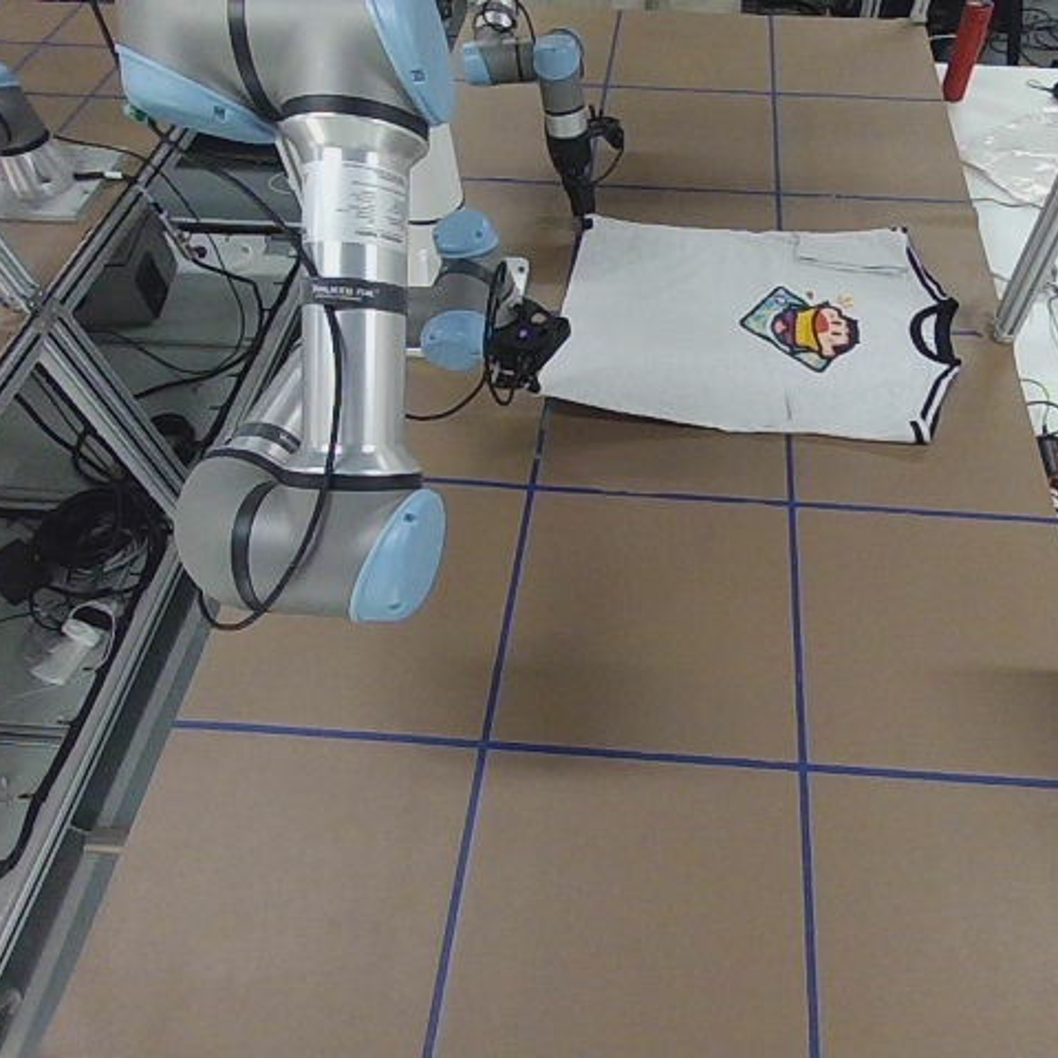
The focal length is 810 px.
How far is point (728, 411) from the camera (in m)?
1.344
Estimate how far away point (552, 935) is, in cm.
89.7
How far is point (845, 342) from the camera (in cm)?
144.5
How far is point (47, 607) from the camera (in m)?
1.921
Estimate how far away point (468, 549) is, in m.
1.187
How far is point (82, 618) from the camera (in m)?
1.855
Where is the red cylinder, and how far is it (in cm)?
(973, 34), 197.8 cm
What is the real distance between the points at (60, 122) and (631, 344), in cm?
152.1
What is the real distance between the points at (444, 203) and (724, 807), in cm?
97.0
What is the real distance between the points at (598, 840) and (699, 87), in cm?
174.0
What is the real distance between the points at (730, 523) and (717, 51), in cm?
145.2
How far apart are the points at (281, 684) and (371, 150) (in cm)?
70.8
